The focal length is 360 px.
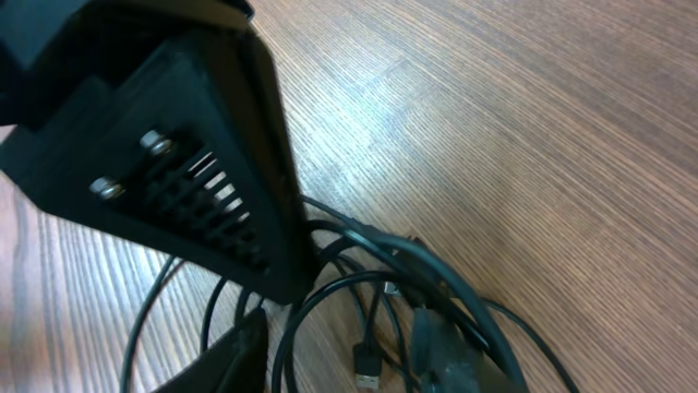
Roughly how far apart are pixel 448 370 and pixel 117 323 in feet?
0.848

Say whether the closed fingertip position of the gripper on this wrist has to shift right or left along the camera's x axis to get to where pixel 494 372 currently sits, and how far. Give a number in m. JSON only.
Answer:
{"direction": "right", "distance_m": 0.026}

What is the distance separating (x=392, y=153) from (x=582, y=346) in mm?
150

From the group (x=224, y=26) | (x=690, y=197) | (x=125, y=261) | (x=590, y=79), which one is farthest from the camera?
(x=125, y=261)

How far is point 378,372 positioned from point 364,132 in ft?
0.501

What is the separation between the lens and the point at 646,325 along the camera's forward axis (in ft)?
0.552

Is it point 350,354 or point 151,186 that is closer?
point 151,186

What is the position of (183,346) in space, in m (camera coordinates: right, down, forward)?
(-0.104, 0.097, 0.226)

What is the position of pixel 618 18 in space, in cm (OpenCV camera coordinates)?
(18.2, -11.8, 23.3)

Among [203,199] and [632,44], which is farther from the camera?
[632,44]

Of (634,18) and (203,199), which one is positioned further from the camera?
(634,18)

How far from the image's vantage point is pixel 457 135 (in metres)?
0.232

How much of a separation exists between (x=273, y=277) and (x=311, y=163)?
0.152 m

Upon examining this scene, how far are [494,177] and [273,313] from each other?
16.0 cm

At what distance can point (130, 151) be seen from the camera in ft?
0.279

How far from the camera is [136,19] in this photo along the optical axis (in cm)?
6.5

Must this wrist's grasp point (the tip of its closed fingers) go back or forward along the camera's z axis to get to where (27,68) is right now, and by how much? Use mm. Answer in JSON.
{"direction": "back", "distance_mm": 36}

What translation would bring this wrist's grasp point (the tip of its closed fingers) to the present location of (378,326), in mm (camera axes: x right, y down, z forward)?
(19, 40, 105)

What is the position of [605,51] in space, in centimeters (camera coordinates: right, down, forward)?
(16.9, -9.3, 22.7)

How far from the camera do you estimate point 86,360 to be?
24.1 centimetres

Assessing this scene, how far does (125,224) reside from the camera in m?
0.097

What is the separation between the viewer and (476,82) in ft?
0.798

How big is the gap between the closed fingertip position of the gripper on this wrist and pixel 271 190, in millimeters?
41

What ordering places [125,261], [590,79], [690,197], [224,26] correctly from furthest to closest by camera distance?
1. [125,261]
2. [590,79]
3. [690,197]
4. [224,26]

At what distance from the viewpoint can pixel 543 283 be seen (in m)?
0.187

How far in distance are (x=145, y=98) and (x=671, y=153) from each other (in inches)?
9.96

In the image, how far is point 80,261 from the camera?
27.6 cm
